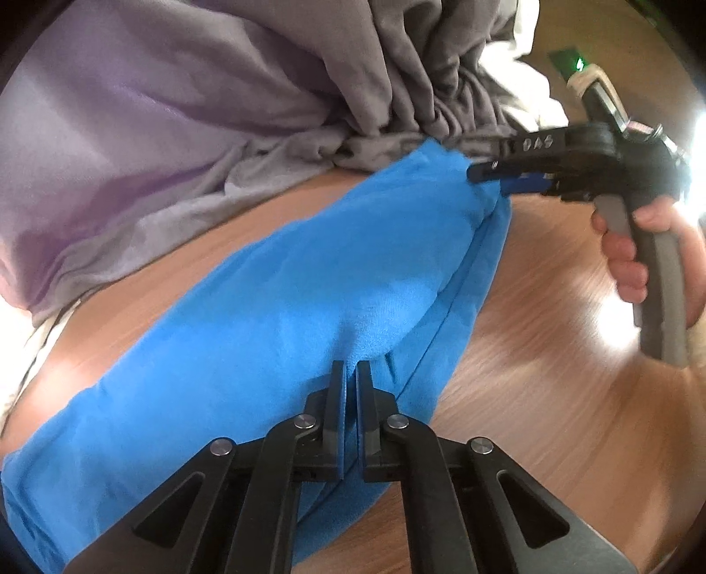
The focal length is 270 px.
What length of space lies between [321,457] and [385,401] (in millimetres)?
33

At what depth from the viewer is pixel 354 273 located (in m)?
0.160

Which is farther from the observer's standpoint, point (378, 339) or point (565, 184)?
point (565, 184)

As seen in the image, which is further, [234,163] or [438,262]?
[234,163]

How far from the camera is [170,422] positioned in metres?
0.119

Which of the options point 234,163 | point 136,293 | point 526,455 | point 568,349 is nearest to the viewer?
point 526,455

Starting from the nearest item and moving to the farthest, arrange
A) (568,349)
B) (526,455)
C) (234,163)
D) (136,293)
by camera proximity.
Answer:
1. (526,455)
2. (568,349)
3. (136,293)
4. (234,163)

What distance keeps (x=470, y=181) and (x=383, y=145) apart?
0.116 metres

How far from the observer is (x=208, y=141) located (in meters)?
0.239

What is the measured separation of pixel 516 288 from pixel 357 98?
0.716ft

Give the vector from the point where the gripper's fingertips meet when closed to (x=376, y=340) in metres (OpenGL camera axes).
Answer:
(0.014, 0.013, -0.004)

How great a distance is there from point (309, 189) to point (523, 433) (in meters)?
0.289

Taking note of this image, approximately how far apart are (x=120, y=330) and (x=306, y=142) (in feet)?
0.908

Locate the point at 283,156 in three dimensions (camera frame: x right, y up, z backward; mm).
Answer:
(-75, 160, -272)

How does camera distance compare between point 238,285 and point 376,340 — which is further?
point 238,285

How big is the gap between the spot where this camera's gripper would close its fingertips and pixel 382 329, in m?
0.026

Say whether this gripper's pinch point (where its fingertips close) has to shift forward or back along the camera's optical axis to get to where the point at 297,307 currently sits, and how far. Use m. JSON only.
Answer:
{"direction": "forward", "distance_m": 0.026}

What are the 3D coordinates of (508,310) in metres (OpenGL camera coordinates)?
(0.105, -0.008, -0.157)

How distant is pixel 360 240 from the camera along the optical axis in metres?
0.177

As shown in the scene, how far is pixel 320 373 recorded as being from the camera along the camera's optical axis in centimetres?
13.1

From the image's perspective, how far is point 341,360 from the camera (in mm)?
127

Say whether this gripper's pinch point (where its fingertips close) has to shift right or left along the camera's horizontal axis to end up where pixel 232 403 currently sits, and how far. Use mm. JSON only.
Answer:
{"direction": "left", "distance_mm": 61}

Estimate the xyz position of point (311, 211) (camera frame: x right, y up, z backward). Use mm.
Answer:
(-36, 82, -248)

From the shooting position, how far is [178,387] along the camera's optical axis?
5.23 inches

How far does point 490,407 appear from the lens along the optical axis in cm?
12.3

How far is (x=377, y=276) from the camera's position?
0.511ft

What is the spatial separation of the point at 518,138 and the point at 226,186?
10.51 inches
